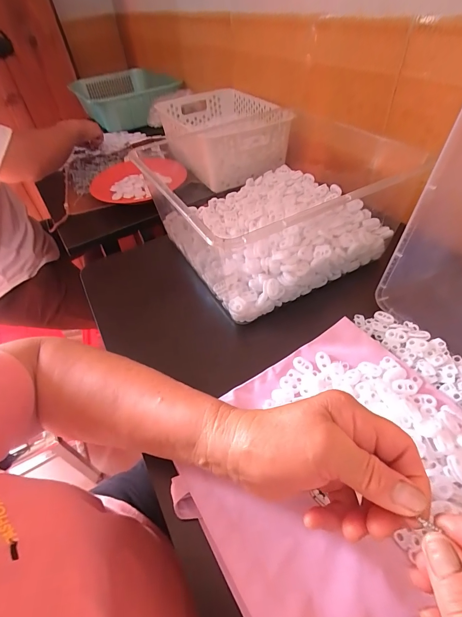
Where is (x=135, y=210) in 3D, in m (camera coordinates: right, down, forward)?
(-0.184, -0.190, 0.615)

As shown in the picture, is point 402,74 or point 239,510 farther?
point 402,74

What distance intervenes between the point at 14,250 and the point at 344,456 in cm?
83.8

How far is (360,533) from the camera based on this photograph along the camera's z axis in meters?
0.195

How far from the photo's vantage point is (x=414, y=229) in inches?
13.55

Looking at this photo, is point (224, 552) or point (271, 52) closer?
point (224, 552)

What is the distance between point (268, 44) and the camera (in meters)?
0.688

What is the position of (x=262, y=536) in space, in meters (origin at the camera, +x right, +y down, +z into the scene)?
(0.023, 0.170, 0.236)

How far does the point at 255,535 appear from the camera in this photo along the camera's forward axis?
0.237 metres

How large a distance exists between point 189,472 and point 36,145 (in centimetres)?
87.6

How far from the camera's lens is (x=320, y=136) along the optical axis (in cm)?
62.0

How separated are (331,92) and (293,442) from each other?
1.843 feet

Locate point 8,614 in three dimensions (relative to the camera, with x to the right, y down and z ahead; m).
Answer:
(-0.111, 0.152, 0.158)

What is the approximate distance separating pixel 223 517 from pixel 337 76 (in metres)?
0.594

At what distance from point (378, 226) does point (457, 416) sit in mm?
269

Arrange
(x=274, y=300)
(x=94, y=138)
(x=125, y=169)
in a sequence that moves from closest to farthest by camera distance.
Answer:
(x=274, y=300) < (x=125, y=169) < (x=94, y=138)

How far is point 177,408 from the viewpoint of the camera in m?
0.240

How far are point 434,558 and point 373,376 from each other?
6.84 inches

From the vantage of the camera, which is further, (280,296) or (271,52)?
(271,52)

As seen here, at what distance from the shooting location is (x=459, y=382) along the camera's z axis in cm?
30.8

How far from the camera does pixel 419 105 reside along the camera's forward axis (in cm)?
47.9

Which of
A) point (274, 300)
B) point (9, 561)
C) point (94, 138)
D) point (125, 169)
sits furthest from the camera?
point (94, 138)

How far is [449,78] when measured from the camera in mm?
447
